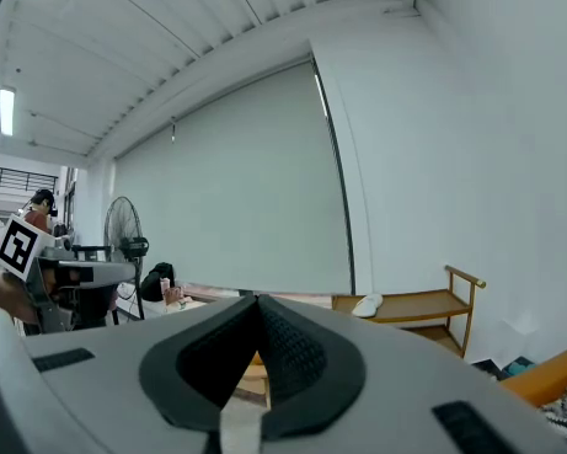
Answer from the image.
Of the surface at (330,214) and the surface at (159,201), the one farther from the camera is the surface at (159,201).
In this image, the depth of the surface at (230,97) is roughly 150 cm.
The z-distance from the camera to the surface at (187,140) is 168 cm.
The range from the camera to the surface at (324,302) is 142 cm.
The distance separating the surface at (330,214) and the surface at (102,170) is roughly 337 cm.
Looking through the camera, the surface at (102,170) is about 210 cm away.
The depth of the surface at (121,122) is 177 cm.
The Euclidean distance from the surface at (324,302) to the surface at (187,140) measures 200 cm.
